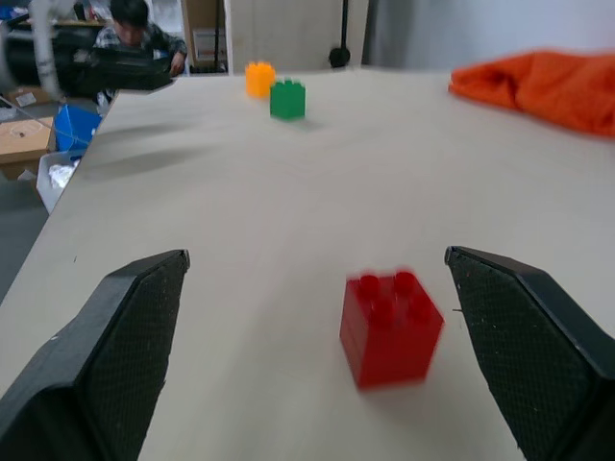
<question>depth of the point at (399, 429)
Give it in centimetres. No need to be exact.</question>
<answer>around 14 centimetres</answer>
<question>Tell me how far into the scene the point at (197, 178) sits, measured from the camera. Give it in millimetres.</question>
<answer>around 318 millimetres</answer>
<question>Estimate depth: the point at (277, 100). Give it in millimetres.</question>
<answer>around 457 millimetres</answer>
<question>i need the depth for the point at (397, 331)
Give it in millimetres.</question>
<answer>around 143 millimetres</answer>
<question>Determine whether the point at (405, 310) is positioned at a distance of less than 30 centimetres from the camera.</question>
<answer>yes</answer>
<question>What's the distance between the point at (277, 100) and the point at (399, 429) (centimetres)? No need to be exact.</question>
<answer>around 40 centimetres</answer>
